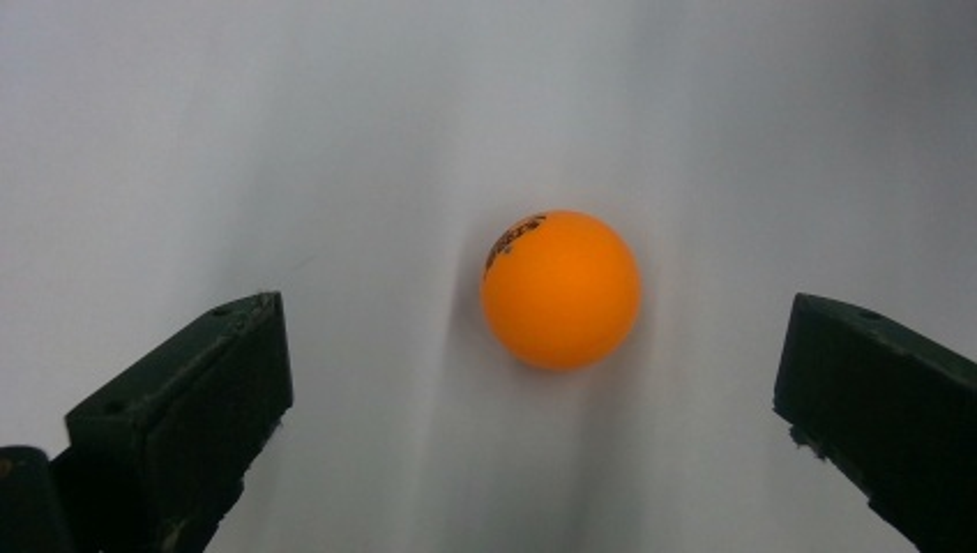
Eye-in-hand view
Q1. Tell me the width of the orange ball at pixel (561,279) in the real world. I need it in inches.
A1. 1.5 in

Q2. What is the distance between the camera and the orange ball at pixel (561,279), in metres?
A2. 0.112 m

